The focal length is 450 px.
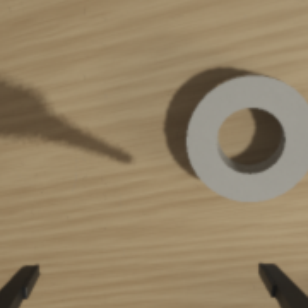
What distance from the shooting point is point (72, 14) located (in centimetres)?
23.7

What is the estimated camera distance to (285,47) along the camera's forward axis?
0.222 m

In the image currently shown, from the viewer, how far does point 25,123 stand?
0.254 metres

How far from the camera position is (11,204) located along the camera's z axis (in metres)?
0.267

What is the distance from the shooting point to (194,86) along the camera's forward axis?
23.3 cm

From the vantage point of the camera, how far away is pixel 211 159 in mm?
220
